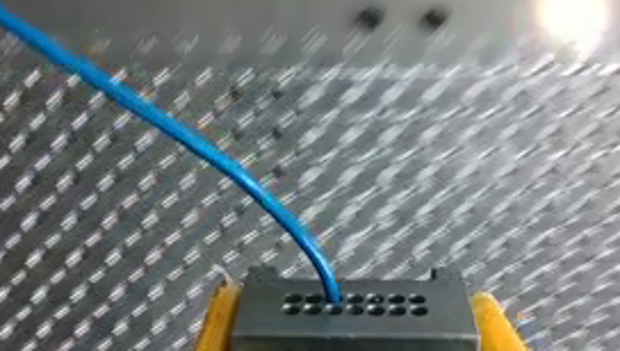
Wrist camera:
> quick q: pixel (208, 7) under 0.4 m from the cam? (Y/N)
Y
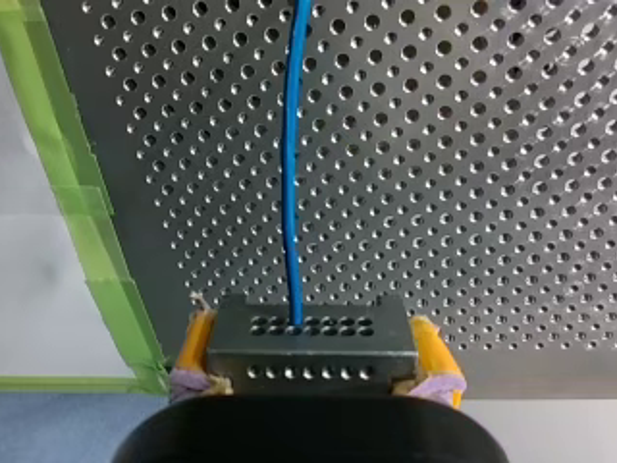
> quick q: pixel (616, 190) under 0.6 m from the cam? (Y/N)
Y
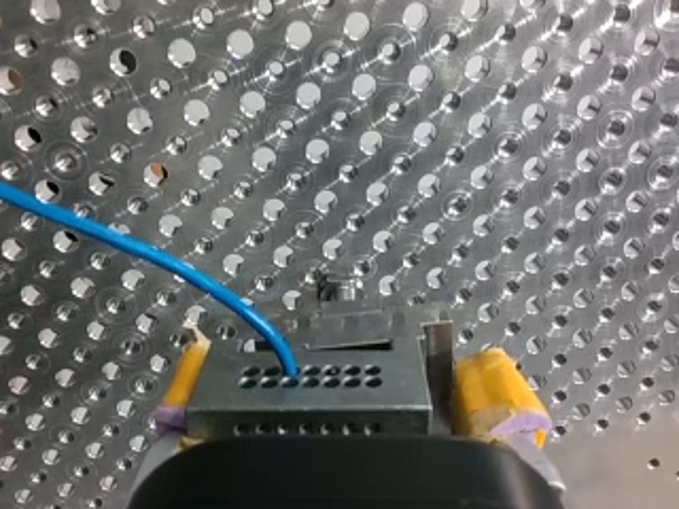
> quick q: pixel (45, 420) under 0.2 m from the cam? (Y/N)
N
